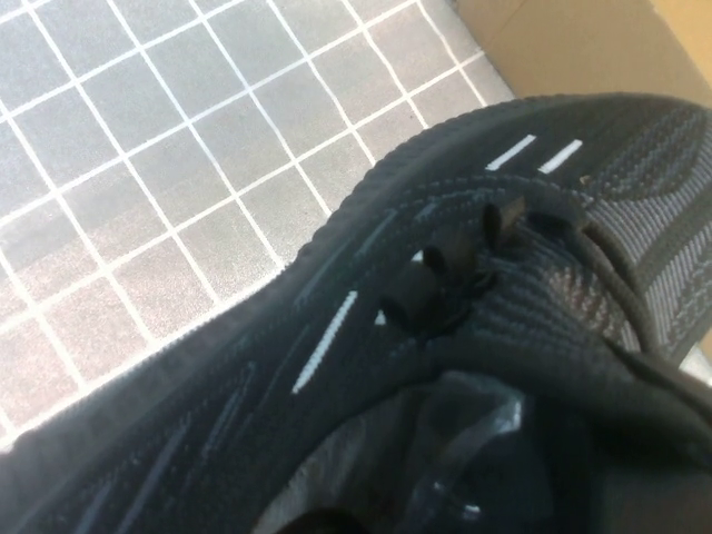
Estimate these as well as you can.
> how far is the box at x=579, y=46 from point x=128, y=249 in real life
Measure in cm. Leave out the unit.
25
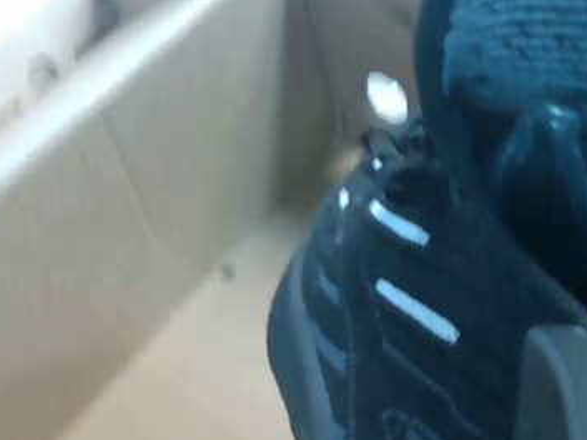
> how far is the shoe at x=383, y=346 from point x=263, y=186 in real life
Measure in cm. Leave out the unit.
35
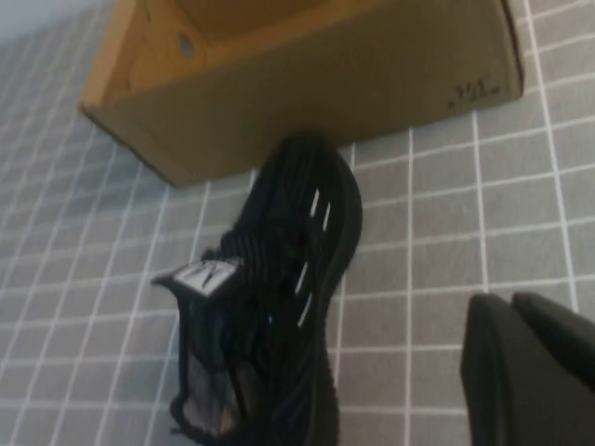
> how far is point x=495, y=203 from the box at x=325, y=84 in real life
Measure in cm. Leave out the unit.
14
